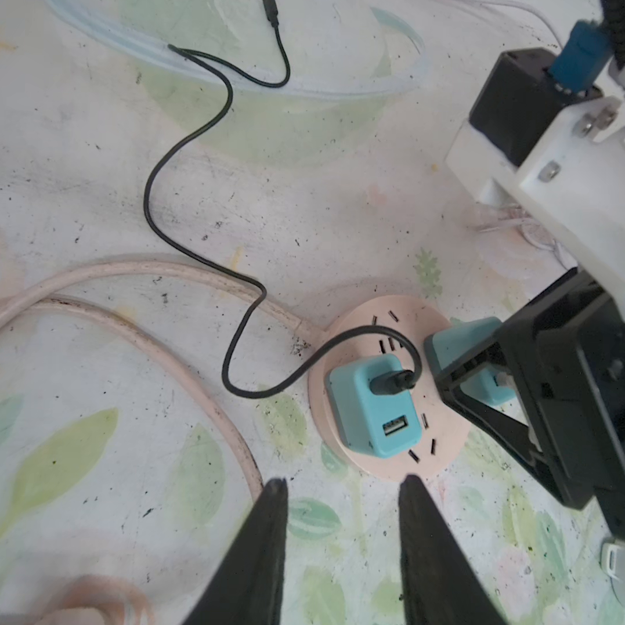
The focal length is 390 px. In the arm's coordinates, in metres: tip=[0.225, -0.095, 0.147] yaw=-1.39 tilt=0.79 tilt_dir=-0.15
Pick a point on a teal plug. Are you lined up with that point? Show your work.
Teal plug: at (376, 418)
Spot straight below the gripper: (270, 439)
Error right in the picture ≈ 0.037 m
Error up in the picture ≈ 0.014 m
Picture right, in the arm's axes = (cos(yaw), sin(yaw)) = (cos(-1.39), sin(-1.39)) = (0.180, -0.984)
Picture up, in the arm's axes = (-sin(yaw), cos(yaw)) = (0.984, 0.180)
Move = error right × picture right + error up × picture up = 0.037 × (0.180, -0.984) + 0.014 × (0.984, 0.180) = (0.020, -0.034) m
Goal = tip + move = (0.225, -0.095) + (0.020, -0.034) = (0.245, -0.129) m
Length of the move = √(0.020² + (-0.034)²) = 0.039 m
Lined up (within 0.02 m)? 0.039 ≥ 0.02, so no
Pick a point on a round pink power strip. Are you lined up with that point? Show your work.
Round pink power strip: at (400, 312)
Spot straight below the gripper: (270, 439)
Error right in the picture ≈ 0.071 m
Error up in the picture ≈ 0.068 m
Picture right, in the arm's axes = (cos(yaw), sin(yaw)) = (cos(-1.39), sin(-1.39)) = (0.180, -0.984)
Picture up, in the arm's axes = (-sin(yaw), cos(yaw)) = (0.984, 0.180)
Move = error right × picture right + error up × picture up = 0.071 × (0.180, -0.984) + 0.068 × (0.984, 0.180) = (0.080, -0.058) m
Goal = tip + move = (0.225, -0.095) + (0.080, -0.058) = (0.305, -0.153) m
Length of the move = √(0.080² + (-0.058)²) = 0.099 m
Lined up (within 0.02 m)? 0.099 ≥ 0.02, so no
